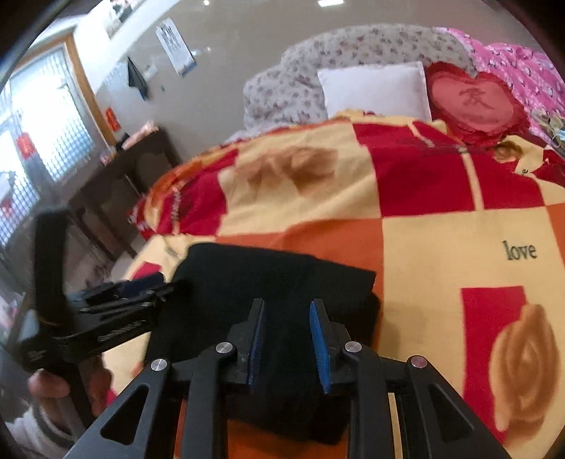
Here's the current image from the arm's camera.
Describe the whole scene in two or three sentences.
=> A folded black garment lies on a bed covered with a red, orange and cream patchwork spread printed with roses. A white pillow, a red cushion and patterned fabrics are at the back of the bed, with a window and a dark table to the left. A black gripper is in the foreground, and a second black gripper device is held by a hand on the left.
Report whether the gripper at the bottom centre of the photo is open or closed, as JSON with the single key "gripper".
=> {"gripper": "open"}
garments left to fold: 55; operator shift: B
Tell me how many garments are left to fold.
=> 55 garments
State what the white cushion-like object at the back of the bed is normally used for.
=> Resting the head on
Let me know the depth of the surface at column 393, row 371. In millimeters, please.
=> Approx. 65 millimetres
